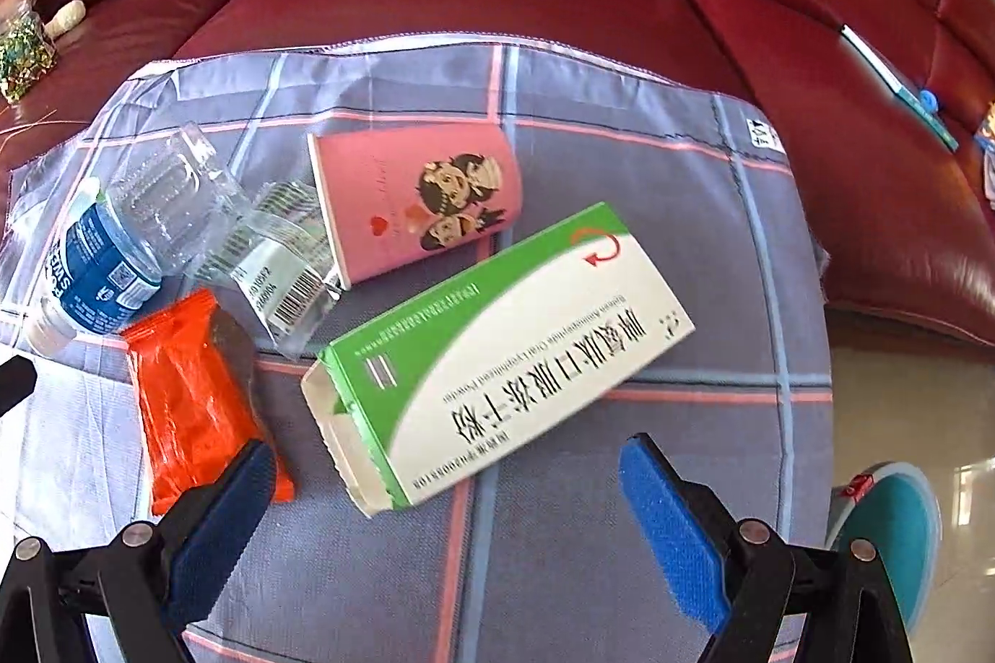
> Would the left-right distance between the bottle at column 122, row 245 and the cup start shrinking if the bottle at column 122, row 245 rolled toward the right of the picture?
yes
> Which of the bottle at column 122, row 245 or the cup does not have the other one to its left, from the camera's view?
the bottle
